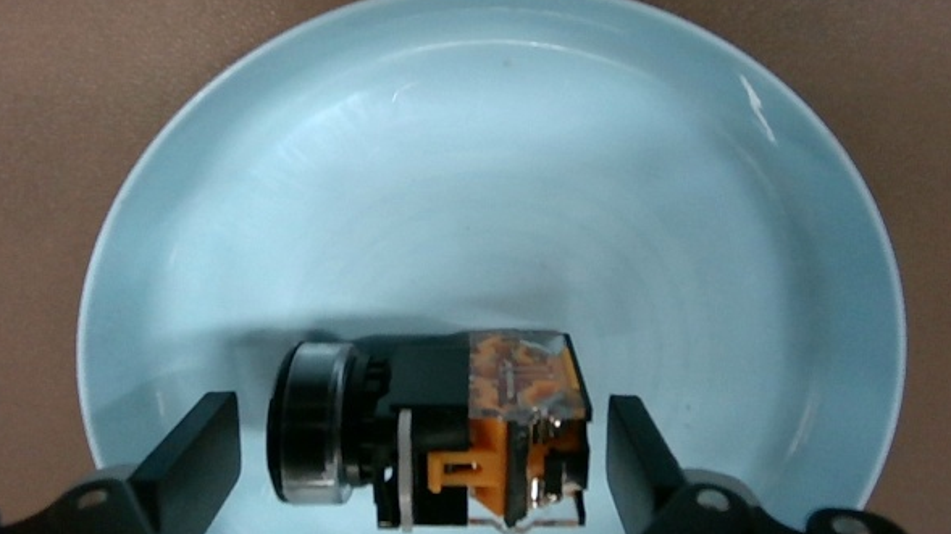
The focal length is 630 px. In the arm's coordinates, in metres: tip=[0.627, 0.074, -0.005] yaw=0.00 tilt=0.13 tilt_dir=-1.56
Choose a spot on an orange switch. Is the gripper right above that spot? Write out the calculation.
Orange switch: at (457, 436)
Spot straight below the gripper: (422, 428)
Offset right in the image ≈ 0.010 m
Offset up in the image ≈ 0.021 m
Image right, in the arm's axes = (cos(yaw), sin(yaw)) = (cos(0.00), sin(0.00)) = (1.000, 0.000)
Image up, in the arm's axes = (-sin(yaw), cos(yaw)) = (0.000, 1.000)
Move = offset right × image right + offset up × image up = 0.010 × (1.000, 0.000) + 0.021 × (0.000, 1.000) = (0.010, 0.021) m
New position = tip + move = (0.627, 0.074) + (0.010, 0.021) = (0.637, 0.095) m
Distance to move = √(0.010² + 0.021²) = 0.023 m
Lined up (within 0.02 m)? 0.023 ≥ 0.02, so no
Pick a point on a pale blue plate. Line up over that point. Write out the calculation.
Pale blue plate: at (490, 121)
Spot straight below the gripper: (422, 428)
Offset right in the image ≈ 0.018 m
Offset up in the image ≈ 0.081 m
Image right, in the arm's axes = (cos(yaw), sin(yaw)) = (cos(0.00), sin(0.00)) = (1.000, 0.000)
Image up, in the arm's axes = (-sin(yaw), cos(yaw)) = (0.000, 1.000)
Move = offset right × image right + offset up × image up = 0.018 × (1.000, 0.000) + 0.081 × (0.000, 1.000) = (0.018, 0.081) m
New position = tip + move = (0.627, 0.074) + (0.018, 0.081) = (0.645, 0.155) m
Distance to move = √(0.018² + 0.081²) = 0.083 m
Lined up before the move (within 0.02 m)? 0.083 ≥ 0.02, so no
